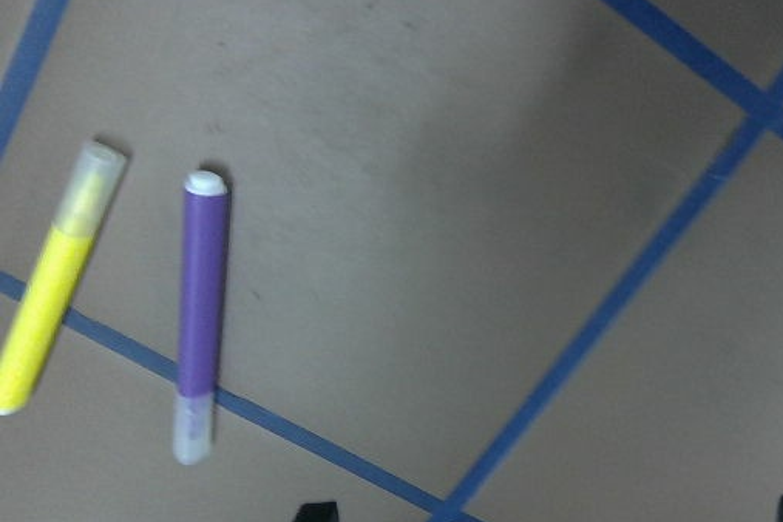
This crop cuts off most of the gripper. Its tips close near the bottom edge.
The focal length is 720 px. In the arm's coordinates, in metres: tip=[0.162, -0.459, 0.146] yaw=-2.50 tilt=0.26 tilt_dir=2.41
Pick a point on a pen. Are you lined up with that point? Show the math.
Pen: pixel (98, 170)
Spot straight below the gripper: (510, 262)
Error right in the picture ≈ -0.155 m
Error up in the picture ≈ 0.048 m
Picture right, in the arm's axes = (cos(yaw), sin(yaw)) = (cos(-2.50), sin(-2.50)) = (-0.801, -0.598)
Picture up, in the arm's axes = (-sin(yaw), cos(yaw)) = (0.598, -0.801)
Move = error right * picture right + error up * picture up = -0.155 * (-0.801, -0.598) + 0.048 * (0.598, -0.801) = (0.153, 0.054) m
Target = tip + move = (0.162, -0.459) + (0.153, 0.054) = (0.315, -0.405) m
Length of the move = sqrt(0.153^2 + 0.054^2) = 0.162 m
Lined up (within 0.02 m)? 0.162 >= 0.02, so no
